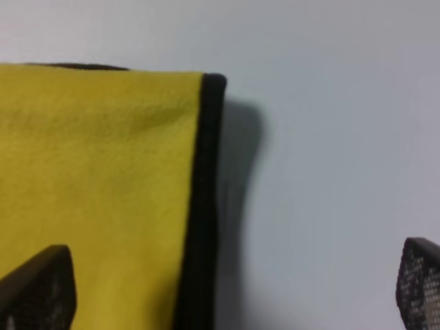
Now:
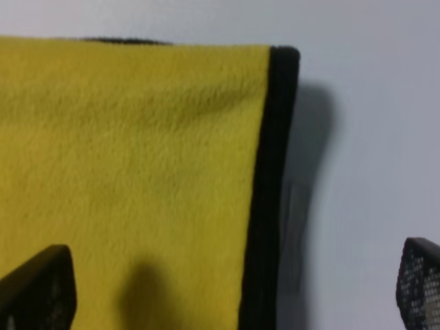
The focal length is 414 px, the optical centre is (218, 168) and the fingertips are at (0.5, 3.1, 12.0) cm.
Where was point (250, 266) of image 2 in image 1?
[190, 250]
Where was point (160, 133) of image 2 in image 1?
[114, 142]
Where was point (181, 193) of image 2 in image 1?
[133, 192]
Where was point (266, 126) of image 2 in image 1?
[200, 137]
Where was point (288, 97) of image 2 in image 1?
[216, 115]
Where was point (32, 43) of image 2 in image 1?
[7, 67]
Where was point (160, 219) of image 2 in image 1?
[115, 213]
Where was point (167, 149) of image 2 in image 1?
[120, 156]
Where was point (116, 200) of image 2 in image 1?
[79, 198]
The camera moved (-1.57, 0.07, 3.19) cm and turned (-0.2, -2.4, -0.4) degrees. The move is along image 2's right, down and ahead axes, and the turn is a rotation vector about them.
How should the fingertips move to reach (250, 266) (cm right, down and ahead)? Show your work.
Match in image 1: (190, 250)
Lens distortion: small
Without the rotation = (190, 250) rotated by (0.2, 2.4, 0.4) degrees = (207, 248)
Parallax in x = 207 − 250 = -43 px
Pixels from centre = 207 − 218 = -11 px
Depth = (focal length × move right − pixels from centre × move ahead) ÷ parallax = (414 × (-1.57) − (-11) × 3.19) ÷ (-43) = (-649.98 − (-35.09)) ÷ (-43) = -614.89 ÷ (-43) = 14.3 cm
Right of the camera = (x − centre x) × depth ÷ focal length = (250 − 218) × 14.3 ÷ 414 = 1.1 cm
Down from the camera = (y − centre y) × depth ÷ focal length = (266 − 168) × 14.3 ÷ 414 = 3.4 cm
Offset = (right, down, depth) − fingertips = (1.1, 3.4, 14.3) − (0.5, 3.1, 12.0) = (0.6, 0.3, 2.3) cm
Would closing now pinch that exact spot? no
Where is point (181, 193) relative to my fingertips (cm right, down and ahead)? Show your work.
Match in image 1: (133, 192)
Lens distortion: small
Without the rotation = (133, 192) rotated by (0.2, 2.4, 0.4) degrees = (151, 190)
Parallax in x = 151 − 181 = -30 px
Pixels from centre = 151 − 218 = -67 px
Depth = (focal length × move right − pixels from centre × move ahead) ÷ parallax = (414 × (-1.57) − (-67) × 3.19) ÷ (-30) = (-649.98 − (-213.73)) ÷ (-30) = -436.25 ÷ (-30) = 14.5 cm
Right of the camera = (x − centre x) × depth ÷ focal length = (181 − 218) × 14.5 ÷ 414 = -1.3 cm
Down from the camera = (y − centre y) × depth ÷ focal length = (193 − 168) × 14.5 ÷ 414 = 0.9 cm
Offset = (right, down, depth) − fingertips = (-1.3, 0.9, 14.5) − (0.5, 3.1, 12.0) = (-1.8, -2.2, 2.5) cm
Would closing now pinch that exact spot? no
